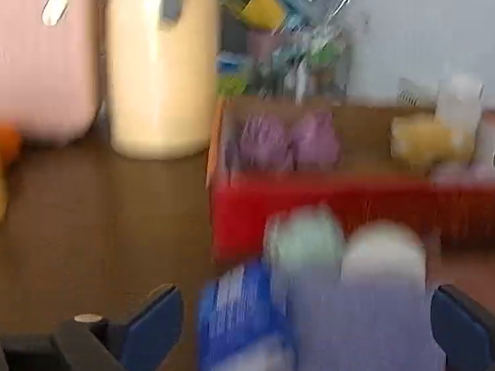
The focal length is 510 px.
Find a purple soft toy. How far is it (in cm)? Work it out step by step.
Position in the image: (317, 148)
Opposite edges: (308, 114), (321, 169)
Apparent size = sqrt((321 - 308)**2 + (169 - 114)**2) = 57 px
Real size ~ 6.4 cm
Distance = focal length * real size / apparent size = 510 * 6.4 / 57 = 57.3 cm
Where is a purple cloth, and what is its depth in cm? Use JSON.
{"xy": [369, 358], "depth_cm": 27.1}
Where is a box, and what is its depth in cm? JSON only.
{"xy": [369, 187], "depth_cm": 39.3}
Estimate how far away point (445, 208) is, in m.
0.41
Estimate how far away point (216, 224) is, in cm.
39.0
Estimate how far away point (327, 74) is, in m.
2.32
